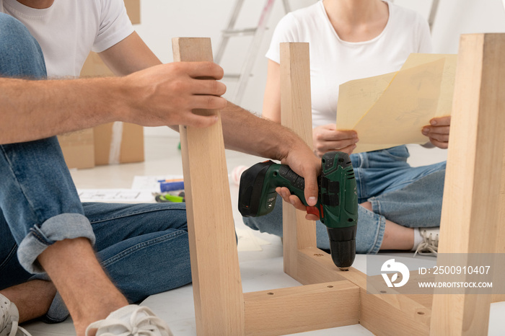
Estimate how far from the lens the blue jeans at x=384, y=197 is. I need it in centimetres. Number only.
198
